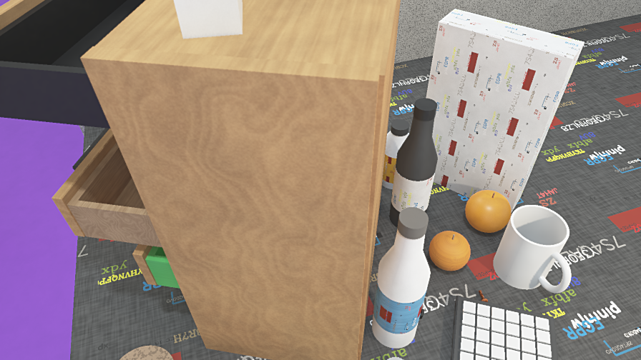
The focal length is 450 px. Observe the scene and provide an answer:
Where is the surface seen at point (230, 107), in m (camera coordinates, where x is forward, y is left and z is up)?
(0.316, 0.063, 0.051)

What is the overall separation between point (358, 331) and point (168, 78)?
0.339 metres

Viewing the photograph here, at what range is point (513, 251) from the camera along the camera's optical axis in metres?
0.633

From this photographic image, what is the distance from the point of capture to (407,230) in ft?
1.512

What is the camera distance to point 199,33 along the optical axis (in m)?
0.326

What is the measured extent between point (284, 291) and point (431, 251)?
29.0 cm

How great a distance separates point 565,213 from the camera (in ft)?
2.523

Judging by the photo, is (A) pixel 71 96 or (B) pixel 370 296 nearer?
(A) pixel 71 96

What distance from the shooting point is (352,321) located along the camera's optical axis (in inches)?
19.33

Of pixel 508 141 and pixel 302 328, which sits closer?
pixel 302 328

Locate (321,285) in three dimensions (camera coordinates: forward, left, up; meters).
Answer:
(0.452, -0.001, -0.105)

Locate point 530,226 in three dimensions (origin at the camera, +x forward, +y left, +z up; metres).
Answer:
(0.675, -0.312, -0.069)

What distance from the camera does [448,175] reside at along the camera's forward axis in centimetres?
79.9

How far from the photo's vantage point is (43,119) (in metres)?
0.398

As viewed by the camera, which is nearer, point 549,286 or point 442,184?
point 549,286

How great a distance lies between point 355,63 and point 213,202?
0.178m

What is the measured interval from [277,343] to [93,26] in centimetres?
43.7

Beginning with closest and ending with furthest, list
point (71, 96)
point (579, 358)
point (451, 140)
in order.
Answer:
1. point (71, 96)
2. point (579, 358)
3. point (451, 140)

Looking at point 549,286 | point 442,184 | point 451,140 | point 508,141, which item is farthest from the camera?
point 442,184

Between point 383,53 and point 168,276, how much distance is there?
38.9 centimetres

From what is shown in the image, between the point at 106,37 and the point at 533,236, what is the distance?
2.046 ft

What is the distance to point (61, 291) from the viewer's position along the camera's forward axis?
1.655m

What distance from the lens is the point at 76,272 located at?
2.315 ft
